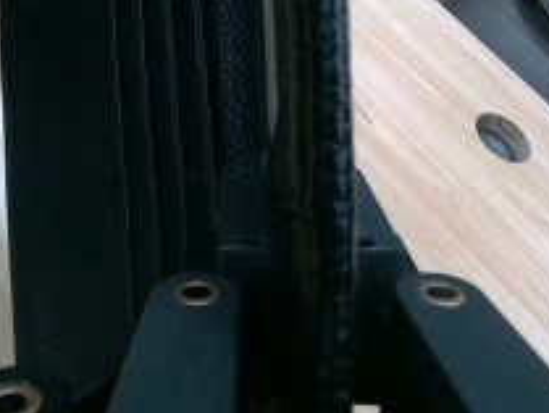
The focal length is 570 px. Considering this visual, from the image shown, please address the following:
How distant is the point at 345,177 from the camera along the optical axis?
0.071m

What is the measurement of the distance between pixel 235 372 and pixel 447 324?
2.6cm

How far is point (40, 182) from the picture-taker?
0.173 m

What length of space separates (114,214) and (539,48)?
1787 millimetres

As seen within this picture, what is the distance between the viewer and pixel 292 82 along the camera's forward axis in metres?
0.071

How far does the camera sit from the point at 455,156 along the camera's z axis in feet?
1.398

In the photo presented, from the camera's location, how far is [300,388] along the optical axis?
7.6cm

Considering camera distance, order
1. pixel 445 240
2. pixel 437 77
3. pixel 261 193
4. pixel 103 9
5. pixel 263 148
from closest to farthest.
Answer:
pixel 261 193 < pixel 263 148 < pixel 103 9 < pixel 445 240 < pixel 437 77

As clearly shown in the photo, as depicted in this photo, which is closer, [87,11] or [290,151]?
[290,151]

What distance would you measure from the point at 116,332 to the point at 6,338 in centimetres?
12.8

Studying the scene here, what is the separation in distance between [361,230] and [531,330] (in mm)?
324

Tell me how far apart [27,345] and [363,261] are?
0.459 ft

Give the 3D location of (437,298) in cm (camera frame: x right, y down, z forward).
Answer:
(2.1, 1.2, 7.6)

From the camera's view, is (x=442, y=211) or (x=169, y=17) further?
(x=442, y=211)

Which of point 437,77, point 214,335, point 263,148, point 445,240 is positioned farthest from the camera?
point 437,77

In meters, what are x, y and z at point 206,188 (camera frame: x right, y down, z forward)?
(-0.016, -0.004, 0.132)

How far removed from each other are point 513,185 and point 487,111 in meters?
0.072

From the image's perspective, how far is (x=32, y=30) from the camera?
17.4 cm

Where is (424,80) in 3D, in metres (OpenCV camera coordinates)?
(0.120, -0.102, 0.464)

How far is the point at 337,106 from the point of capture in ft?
0.227

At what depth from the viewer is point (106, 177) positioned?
159 mm

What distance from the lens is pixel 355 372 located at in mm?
79
